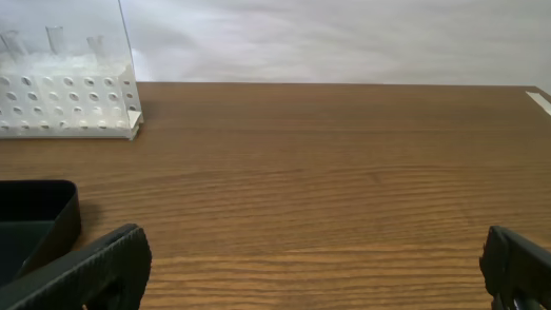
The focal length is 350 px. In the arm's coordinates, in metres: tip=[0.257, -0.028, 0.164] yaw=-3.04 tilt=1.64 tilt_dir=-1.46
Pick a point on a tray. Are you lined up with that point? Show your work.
Tray: at (21, 221)
Spot straight below the gripper: below the picture
Error right in the picture ~ -0.270 m
Error up in the picture ~ 0.140 m
Picture right, in the arm's axes = (cos(yaw), sin(yaw)) = (cos(-3.04), sin(-3.04)) = (-0.995, -0.101)
Picture up, in the arm's axes = (-sin(yaw), cos(yaw)) = (0.101, -0.995)
Move = error right * picture right + error up * picture up = -0.270 * (-0.995, -0.101) + 0.140 * (0.101, -0.995) = (0.283, -0.112) m
New position = tip + move = (0.257, -0.028) + (0.283, -0.112) = (0.540, -0.140) m
Distance to move = sqrt(0.283**2 + (-0.112)**2) = 0.304 m
Lined up (within 0.02 m)? 0.304 >= 0.02, so no
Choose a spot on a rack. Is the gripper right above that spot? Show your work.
Rack: at (58, 105)
Spot straight below the gripper: below the picture
Error right in the picture ~ -0.322 m
Error up in the picture ~ 0.279 m
Picture right, in the arm's axes = (cos(yaw), sin(yaw)) = (cos(-3.04), sin(-3.04)) = (-0.995, -0.101)
Picture up, in the arm's axes = (-sin(yaw), cos(yaw)) = (0.101, -0.995)
Move = error right * picture right + error up * picture up = -0.322 * (-0.995, -0.101) + 0.279 * (0.101, -0.995) = (0.349, -0.245) m
New position = tip + move = (0.257, -0.028) + (0.349, -0.245) = (0.606, -0.273) m
Distance to move = sqrt(0.349**2 + (-0.245)**2) = 0.426 m
Lined up (within 0.02 m)? 0.426 >= 0.02, so no
